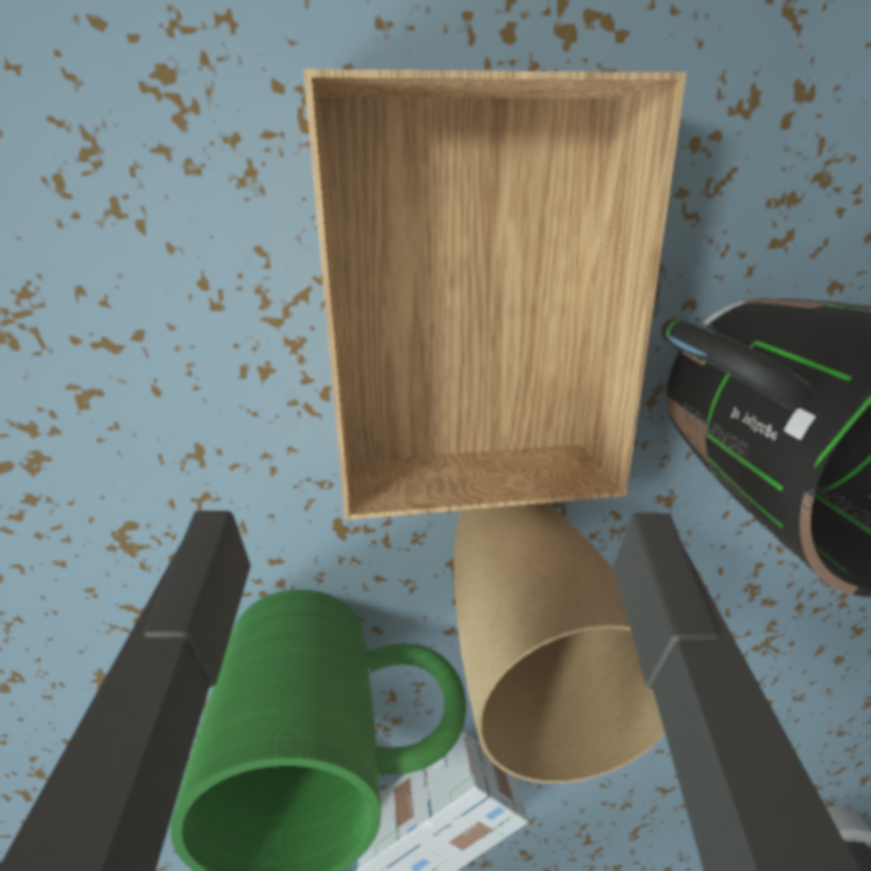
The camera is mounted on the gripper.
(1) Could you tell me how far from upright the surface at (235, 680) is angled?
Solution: 3 degrees.
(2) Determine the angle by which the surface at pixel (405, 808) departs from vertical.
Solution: 0 degrees.
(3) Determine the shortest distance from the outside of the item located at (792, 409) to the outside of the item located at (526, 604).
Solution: 52 millimeters.
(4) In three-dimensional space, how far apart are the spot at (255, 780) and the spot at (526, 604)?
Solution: 165 millimeters.
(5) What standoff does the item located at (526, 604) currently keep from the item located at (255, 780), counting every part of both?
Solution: 24 millimeters.
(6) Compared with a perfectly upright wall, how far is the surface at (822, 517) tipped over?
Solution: 4 degrees.
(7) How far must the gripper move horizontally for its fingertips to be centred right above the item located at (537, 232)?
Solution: 38 millimeters.
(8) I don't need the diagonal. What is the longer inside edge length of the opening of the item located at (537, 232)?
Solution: 141 millimeters.
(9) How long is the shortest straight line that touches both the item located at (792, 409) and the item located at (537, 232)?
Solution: 8 millimeters.
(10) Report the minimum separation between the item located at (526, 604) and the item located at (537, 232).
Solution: 9 millimeters.
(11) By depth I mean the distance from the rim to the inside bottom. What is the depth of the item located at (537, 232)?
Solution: 46 millimeters.
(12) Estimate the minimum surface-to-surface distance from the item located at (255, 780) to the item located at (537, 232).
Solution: 69 millimeters.
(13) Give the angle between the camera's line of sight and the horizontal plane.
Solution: 65 degrees.
